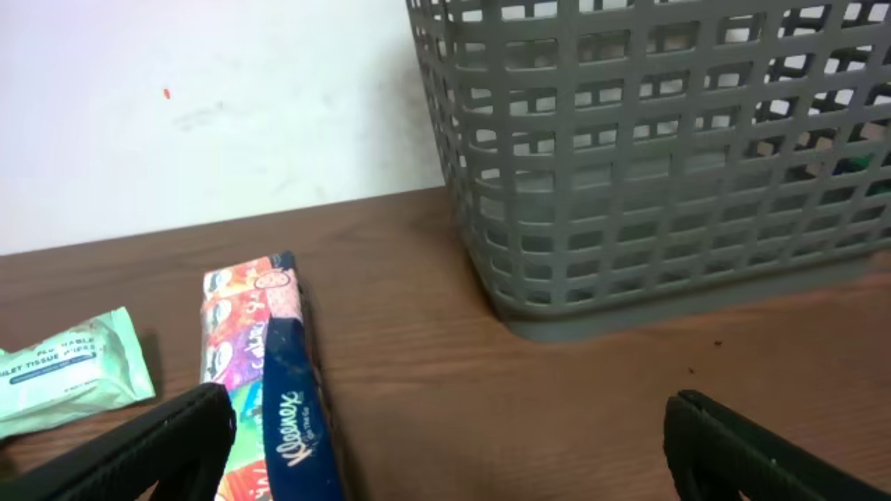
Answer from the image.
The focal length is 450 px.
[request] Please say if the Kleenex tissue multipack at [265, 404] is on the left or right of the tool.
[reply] left
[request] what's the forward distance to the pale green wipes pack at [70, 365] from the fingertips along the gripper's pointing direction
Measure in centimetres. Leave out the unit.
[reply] 17.3
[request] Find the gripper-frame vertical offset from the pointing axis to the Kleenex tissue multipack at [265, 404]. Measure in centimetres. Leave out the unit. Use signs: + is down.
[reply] 11.1
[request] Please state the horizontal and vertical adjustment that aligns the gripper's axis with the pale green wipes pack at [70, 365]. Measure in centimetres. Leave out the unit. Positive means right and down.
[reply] (-26.2, 13.6)
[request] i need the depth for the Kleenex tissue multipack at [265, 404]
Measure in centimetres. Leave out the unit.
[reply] 24.6
